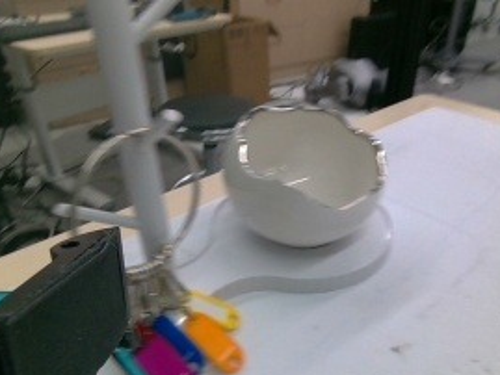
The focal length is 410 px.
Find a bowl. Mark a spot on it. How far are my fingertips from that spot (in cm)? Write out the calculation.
Where the fingertips would meet: at (313, 249), depth ~ 11.4 cm
Bowl: at (302, 162), depth ~ 38.1 cm
Forward = object depth - fingertip depth = 38.1 - 11.4 = 26.7 cm
Right of the fingertips ~ 1.2 cm
Down from the fingertips ~ -6.5 cm
Distance = sqrt(forward**2 + right**2 + down**2) = sqrt(26.7**2 + 1.2**2 + (-6.5)**2) = 27.5 cm
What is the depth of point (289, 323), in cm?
29.7
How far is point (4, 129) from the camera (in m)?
2.167
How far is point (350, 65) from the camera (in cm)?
237.8
